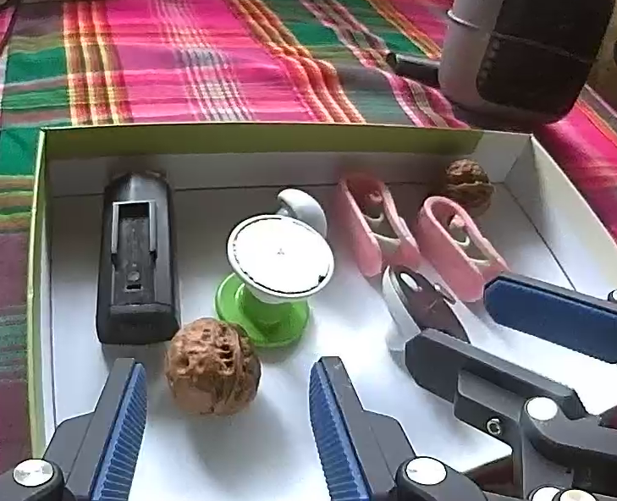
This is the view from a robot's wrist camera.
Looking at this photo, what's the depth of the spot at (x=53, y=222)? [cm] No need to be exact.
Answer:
approx. 18 centimetres
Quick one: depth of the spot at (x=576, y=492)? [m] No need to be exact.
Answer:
approx. 0.07 metres
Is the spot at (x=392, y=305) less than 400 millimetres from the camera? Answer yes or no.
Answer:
yes
